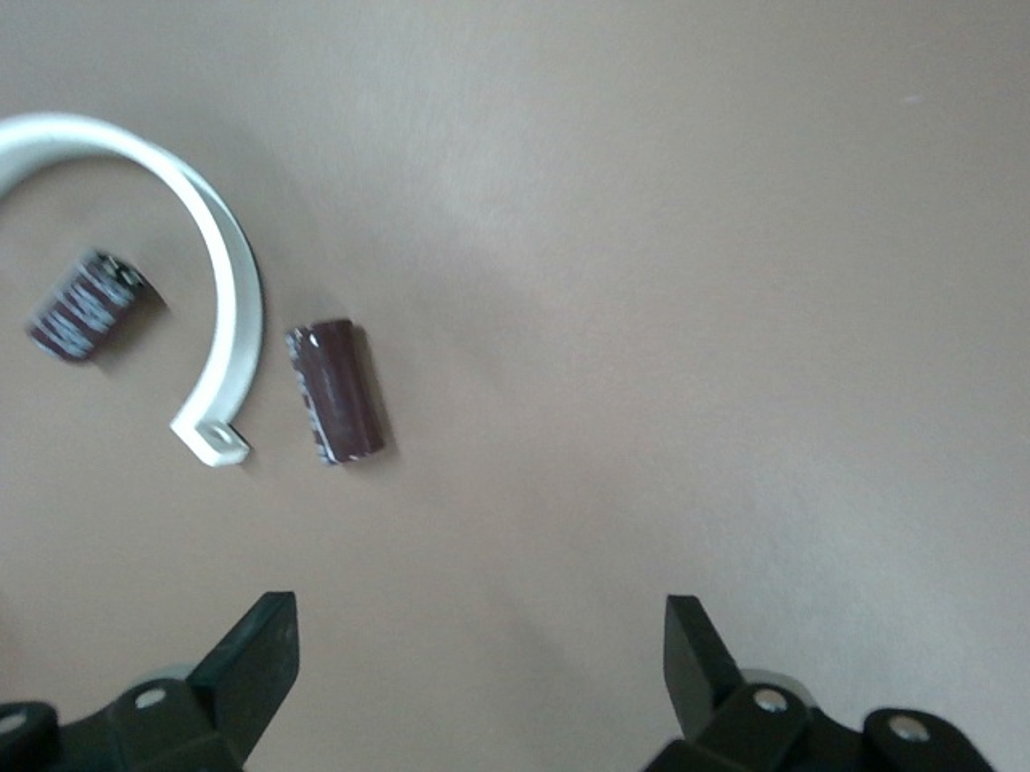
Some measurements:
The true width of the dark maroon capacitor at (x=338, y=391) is 0.030 m.
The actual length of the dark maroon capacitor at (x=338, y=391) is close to 0.062 m.
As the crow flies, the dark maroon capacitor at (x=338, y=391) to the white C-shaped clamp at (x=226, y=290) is 0.066 m.
